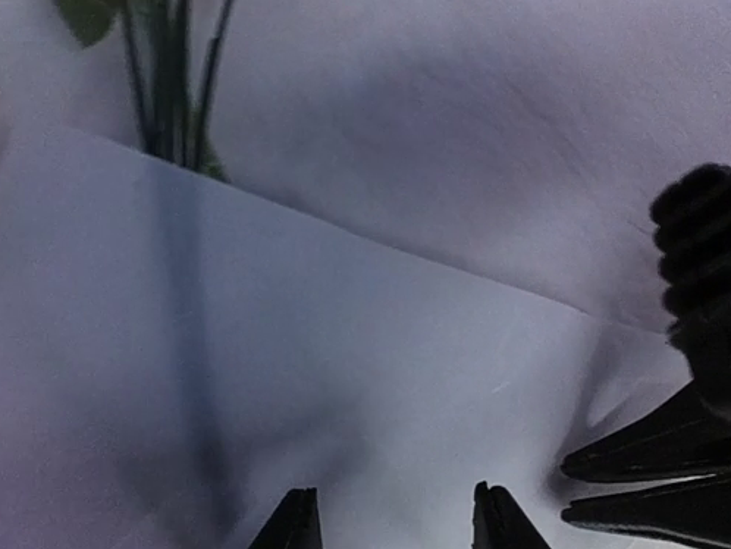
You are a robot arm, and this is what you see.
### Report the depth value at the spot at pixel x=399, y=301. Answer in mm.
149 mm

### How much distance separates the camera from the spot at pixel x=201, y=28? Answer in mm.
148 mm

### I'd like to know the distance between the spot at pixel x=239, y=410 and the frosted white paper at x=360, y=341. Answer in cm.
4 cm

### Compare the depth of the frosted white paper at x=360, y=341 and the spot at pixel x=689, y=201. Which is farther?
the frosted white paper at x=360, y=341

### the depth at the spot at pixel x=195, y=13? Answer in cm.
15 cm

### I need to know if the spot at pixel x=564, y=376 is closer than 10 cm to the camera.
nope

